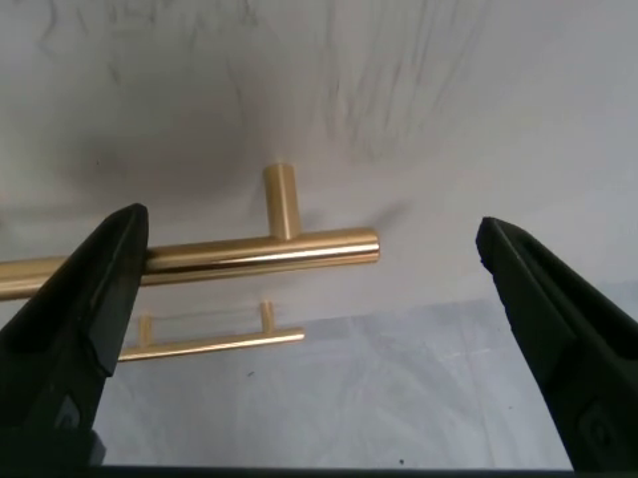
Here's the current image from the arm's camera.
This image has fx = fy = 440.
Need depth of the point at (456, 369) from the camera. Give it in centimeters. Leave out the unit.
51.2
Give me the depth of the point at (550, 448). Give it in centimeters. Leave out the unit.
50.6
Tell me the distance between the camera and the point at (456, 344). Give it in centimeters. Leave out the unit.
52.1
The point at (170, 402) is how far from the point at (460, 364) (centimeters)? Leave out the unit.
33.0
So is the point at (283, 388) further from the camera than 69 centimeters, would you say? (Y/N)
N
Depth estimate for the point at (170, 402), please. Give it in centimeters. Leave out the unit.
45.8
How far does the point at (460, 364) lie from the point of view of this shot (centimeters)? Leave out the unit.
51.4
For the log: distance between the point at (550, 448) and the point at (456, 369) (centimeters)? Leave out the unit.
13.3
